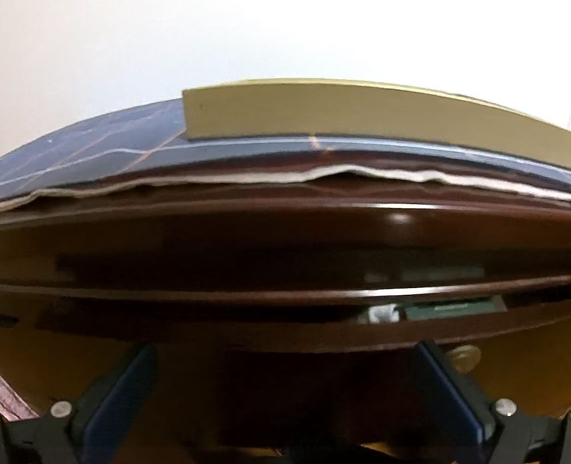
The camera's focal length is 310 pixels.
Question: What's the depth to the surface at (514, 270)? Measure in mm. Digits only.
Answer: 87

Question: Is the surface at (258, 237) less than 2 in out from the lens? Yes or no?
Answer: no

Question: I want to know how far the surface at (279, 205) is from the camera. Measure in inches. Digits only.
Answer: 3.0

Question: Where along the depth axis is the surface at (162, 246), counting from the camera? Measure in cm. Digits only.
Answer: 8.2

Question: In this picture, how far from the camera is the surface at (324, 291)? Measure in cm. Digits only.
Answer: 8.8

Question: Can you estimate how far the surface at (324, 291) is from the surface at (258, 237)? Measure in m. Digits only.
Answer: 0.026

